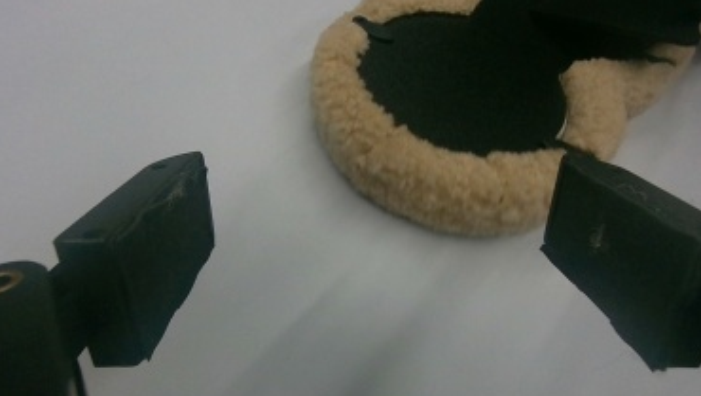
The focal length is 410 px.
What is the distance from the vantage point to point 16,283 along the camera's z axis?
6.1 cm

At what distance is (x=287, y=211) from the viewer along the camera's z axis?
0.158 meters

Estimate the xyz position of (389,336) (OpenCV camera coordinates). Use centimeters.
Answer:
(1.3, 4.5, 13.5)

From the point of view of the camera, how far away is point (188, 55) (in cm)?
20.2

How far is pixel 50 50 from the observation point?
7.73 inches

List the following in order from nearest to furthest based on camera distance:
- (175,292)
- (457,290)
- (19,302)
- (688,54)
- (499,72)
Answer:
1. (19,302)
2. (175,292)
3. (457,290)
4. (499,72)
5. (688,54)

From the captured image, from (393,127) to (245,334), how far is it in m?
0.086

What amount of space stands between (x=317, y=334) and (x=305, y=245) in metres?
0.033

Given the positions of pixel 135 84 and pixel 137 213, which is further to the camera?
pixel 135 84

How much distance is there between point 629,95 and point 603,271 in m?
0.140

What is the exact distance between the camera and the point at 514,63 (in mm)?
179

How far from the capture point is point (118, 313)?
0.220 feet

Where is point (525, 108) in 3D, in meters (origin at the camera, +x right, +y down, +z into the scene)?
(0.071, -0.036, 0.165)

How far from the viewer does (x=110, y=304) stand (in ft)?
0.218

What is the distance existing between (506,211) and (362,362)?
0.069 m

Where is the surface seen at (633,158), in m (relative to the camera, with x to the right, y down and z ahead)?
(0.133, -0.019, 0.190)

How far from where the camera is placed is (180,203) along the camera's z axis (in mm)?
83

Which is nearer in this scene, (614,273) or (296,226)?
(614,273)

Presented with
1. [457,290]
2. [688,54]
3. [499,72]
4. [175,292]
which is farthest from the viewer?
[688,54]

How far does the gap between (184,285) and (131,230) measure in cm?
2.1

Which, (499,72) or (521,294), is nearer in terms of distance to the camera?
(521,294)

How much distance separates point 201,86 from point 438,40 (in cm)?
11.1

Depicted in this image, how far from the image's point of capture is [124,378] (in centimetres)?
12.1
